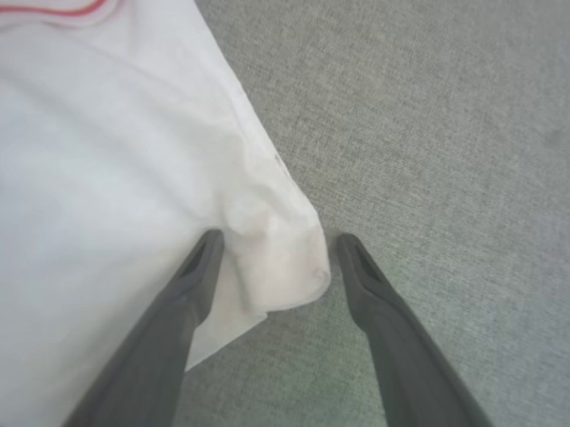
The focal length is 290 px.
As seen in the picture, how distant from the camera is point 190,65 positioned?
9.4 cm

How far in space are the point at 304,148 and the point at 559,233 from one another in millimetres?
118

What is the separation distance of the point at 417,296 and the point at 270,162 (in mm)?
72

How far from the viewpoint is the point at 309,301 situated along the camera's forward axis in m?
0.099

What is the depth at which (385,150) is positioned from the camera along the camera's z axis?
0.111m

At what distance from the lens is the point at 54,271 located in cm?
8.1

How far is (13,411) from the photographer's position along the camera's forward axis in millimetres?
76

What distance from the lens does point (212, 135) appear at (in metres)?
0.092

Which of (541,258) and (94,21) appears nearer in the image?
(94,21)

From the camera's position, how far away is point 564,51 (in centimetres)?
14.4

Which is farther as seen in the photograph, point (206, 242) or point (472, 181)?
point (472, 181)

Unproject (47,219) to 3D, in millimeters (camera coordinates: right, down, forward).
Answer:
(-68, 2, 80)

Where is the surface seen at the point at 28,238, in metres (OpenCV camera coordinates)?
(-0.073, 0.007, 0.079)

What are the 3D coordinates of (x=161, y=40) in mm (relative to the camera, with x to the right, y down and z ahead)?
(-40, -57, 92)

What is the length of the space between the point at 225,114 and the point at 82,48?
0.048 metres

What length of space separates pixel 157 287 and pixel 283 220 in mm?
45

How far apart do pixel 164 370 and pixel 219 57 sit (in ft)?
0.309

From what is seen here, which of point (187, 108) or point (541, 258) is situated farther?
point (541, 258)

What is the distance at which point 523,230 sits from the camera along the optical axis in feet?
0.404

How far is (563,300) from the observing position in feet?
0.412
